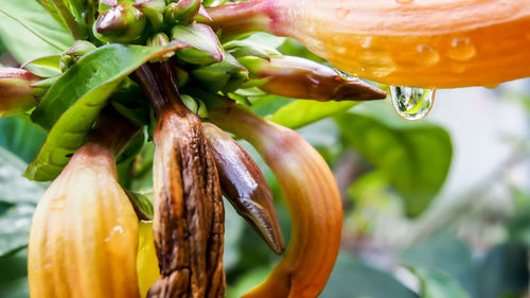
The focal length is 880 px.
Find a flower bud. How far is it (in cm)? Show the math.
Pixel: (307, 80)
Opposite edges: (239, 59), (385, 97)
Size in pixels = √((385 - 239)² + (97 - 59)²) = 151 px
Real size ≈ 2.1 cm
Distance = focal length · real size / size in pixels = 880 · 2.1 / 151 = 12.2 cm
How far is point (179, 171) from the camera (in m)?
0.104
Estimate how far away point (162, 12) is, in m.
0.116
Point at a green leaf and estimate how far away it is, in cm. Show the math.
Pixel: (82, 102)
Opposite edges: (24, 174), (127, 46)
Size in pixels = √((127 - 24)² + (174 - 46)²) = 164 px
Real size ≈ 2.1 cm
Distance = focal length · real size / size in pixels = 880 · 2.1 / 164 = 11.3 cm
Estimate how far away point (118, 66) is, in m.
0.109
